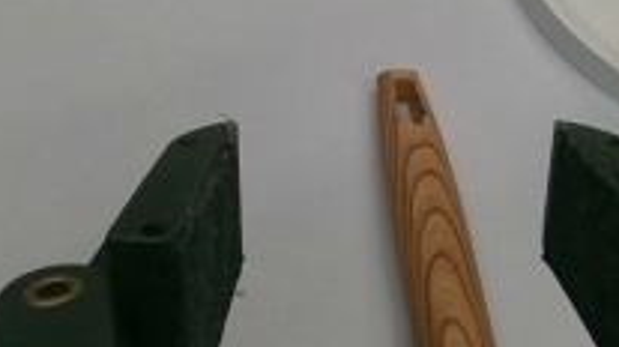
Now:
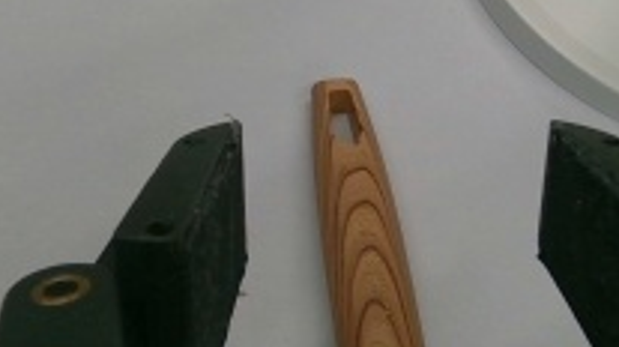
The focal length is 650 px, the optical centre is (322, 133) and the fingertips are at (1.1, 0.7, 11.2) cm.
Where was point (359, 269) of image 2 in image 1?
[426, 228]
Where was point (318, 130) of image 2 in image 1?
[384, 112]
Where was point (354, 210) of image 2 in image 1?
[420, 179]
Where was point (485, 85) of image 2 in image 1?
[532, 85]
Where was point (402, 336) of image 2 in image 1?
[466, 285]
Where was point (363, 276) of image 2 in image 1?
[430, 234]
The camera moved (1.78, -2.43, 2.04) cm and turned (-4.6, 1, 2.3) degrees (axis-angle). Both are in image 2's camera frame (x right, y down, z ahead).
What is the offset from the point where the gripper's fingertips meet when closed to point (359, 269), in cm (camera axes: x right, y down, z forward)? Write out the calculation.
In image 1: (426, 228)
Lens distortion: small
Without the rotation = (426, 228) rotated by (4.6, -1, -2.3) degrees = (416, 171)
Shift in y = 171 - 269 = -98 px
Pixels from centre = 171 - 133 = 38 px
Depth = (focal length * move down - pixels from centre * move ahead) / shift = (650 * (-2.43) - 38 * 2.04) / (-98) = (-1579.5 - 77.52) / (-98) = -1657.02 / (-98) = 16.9 cm
Right of the camera = (x - centre x) * depth / focal length = (359 - 322) * 16.9 / 650 = 1.0 cm
Down from the camera = (y - centre y) * depth / focal length = (269 - 133) * 16.9 / 650 = 3.5 cm
Offset = (right, down, depth) - fingertips = (1.0, 3.5, 16.9) - (1.1, 0.7, 11.2) = (-0.1, 2.8, 5.7) cm
Between the fingers? no
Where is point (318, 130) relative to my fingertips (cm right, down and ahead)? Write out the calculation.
In image 1: (384, 112)
Lens distortion: small
Without the rotation = (384, 112) rotated by (4.6, -1, -2.3) degrees = (371, 57)
Shift in y = 57 - 130 = -73 px
Pixels from centre = 57 - 133 = -76 px
Depth = (focal length * move down - pixels from centre * move ahead) / shift = (650 * (-2.43) - (-76) * 2.04) / (-73) = (-1579.5 - (-155.04)) / (-73) = -1424.46 / (-73) = 19.5 cm
Right of the camera = (x - centre x) * depth / focal length = (318 - 322) * 19.5 / 650 = -0.1 cm
Down from the camera = (y - centre y) * depth / focal length = (130 - 133) * 19.5 / 650 = -0.1 cm
Offset = (right, down, depth) - fingertips = (-0.1, -0.1, 19.5) - (1.1, 0.7, 11.2) = (-1.2, -0.8, 8.3) cm
Between the fingers? no
